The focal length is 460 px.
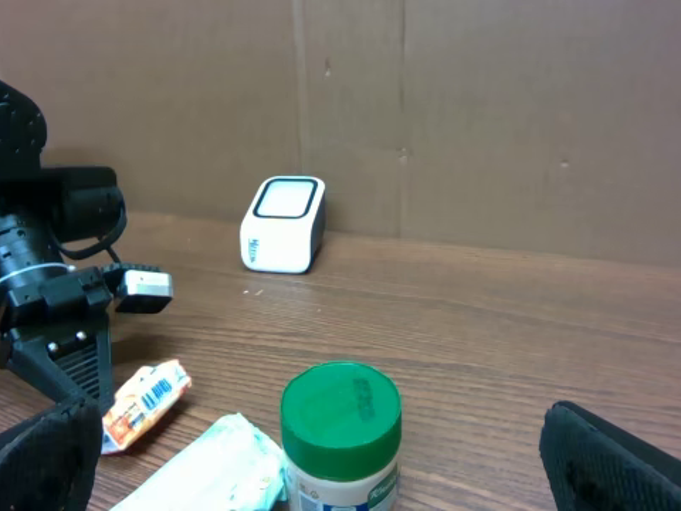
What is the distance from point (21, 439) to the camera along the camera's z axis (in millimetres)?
71

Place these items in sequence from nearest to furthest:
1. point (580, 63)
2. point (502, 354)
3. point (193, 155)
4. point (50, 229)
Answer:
point (50, 229)
point (502, 354)
point (580, 63)
point (193, 155)

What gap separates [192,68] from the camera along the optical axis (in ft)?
2.200

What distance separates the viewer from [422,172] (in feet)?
2.000

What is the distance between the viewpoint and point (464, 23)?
52.3cm

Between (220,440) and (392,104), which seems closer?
(220,440)

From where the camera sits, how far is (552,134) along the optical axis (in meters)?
0.538

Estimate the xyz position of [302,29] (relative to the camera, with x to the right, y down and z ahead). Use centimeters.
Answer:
(-4.9, -29.2, 58.9)

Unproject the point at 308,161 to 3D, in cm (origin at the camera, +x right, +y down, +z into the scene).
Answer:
(-4.6, -13.6, 66.2)

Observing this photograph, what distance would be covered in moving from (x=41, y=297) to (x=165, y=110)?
48.4 centimetres

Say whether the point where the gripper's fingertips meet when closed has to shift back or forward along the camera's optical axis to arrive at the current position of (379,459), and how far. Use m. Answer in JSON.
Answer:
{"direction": "forward", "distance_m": 0.138}

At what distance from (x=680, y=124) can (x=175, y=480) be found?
576 millimetres

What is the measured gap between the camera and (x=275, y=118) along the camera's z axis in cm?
65.2

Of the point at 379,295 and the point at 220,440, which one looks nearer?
the point at 220,440

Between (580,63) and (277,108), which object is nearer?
(580,63)

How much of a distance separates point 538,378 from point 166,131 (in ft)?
2.100

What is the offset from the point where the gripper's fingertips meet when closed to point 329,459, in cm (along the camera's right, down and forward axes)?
(-0.2, 6.5, 13.0)

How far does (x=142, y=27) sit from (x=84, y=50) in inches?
5.31

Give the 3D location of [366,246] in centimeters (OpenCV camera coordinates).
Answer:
(3.5, -1.3, 63.4)

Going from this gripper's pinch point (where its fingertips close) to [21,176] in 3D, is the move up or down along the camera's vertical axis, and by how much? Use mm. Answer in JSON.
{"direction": "up", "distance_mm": 94}

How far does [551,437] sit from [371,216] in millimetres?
577

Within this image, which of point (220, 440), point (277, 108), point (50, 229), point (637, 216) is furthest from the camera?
point (277, 108)

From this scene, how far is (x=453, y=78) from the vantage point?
550mm

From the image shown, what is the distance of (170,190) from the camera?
777mm

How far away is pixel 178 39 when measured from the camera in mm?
658

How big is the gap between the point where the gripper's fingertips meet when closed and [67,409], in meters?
0.049
